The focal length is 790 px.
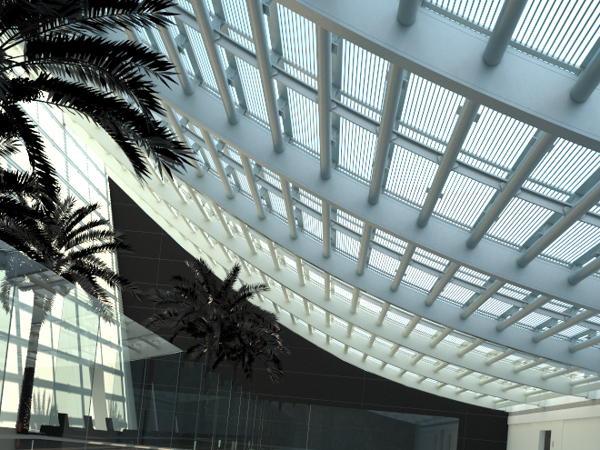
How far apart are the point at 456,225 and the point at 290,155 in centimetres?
322

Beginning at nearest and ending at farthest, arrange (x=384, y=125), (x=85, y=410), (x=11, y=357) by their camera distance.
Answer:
(x=11, y=357)
(x=85, y=410)
(x=384, y=125)

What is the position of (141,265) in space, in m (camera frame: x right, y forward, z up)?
(-7.78, 39.89, -2.01)

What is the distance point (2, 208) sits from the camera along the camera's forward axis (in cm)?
1488

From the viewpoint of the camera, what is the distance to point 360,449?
35.8 metres

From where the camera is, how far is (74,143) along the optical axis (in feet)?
118

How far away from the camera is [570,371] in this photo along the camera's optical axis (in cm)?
2242

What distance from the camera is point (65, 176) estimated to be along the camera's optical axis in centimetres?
3350

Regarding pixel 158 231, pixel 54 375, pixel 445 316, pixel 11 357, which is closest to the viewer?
pixel 11 357

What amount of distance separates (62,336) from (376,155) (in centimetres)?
537

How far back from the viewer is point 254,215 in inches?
818

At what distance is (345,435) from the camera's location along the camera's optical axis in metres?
36.0

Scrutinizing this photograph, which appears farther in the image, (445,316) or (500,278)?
(445,316)

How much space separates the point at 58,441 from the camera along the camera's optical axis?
9303mm

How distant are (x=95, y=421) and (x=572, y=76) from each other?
7.33 metres

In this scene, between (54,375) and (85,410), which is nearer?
(54,375)

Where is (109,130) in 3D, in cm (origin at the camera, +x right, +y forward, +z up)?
(-234, 1041, 112)

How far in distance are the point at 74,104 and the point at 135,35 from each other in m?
4.87

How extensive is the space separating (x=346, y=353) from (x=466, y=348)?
14.4 m

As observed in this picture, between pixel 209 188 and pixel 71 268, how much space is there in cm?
399

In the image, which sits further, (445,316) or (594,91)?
(445,316)

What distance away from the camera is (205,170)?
69.3 ft

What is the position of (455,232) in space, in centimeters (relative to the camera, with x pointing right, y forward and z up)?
(277, 1422, -13)
